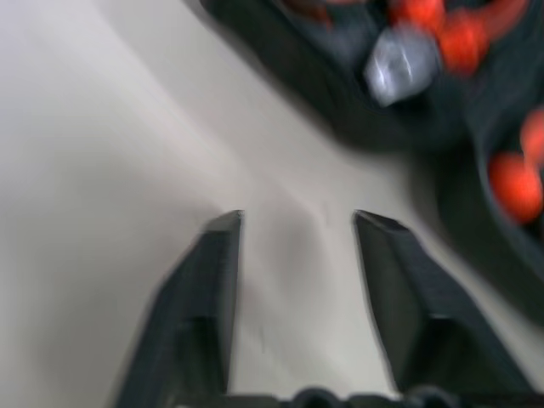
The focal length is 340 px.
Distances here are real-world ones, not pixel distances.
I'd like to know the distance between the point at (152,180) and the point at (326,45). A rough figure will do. 0.08 m.
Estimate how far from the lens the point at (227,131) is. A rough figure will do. 0.13 m.
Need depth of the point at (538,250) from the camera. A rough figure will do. 0.13 m.
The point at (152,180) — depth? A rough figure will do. 0.11 m.
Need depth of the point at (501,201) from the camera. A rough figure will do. 0.13 m.
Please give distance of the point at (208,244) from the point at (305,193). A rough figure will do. 0.06 m.
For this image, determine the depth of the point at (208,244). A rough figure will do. 0.08 m.
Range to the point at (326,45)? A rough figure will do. 0.13 m.
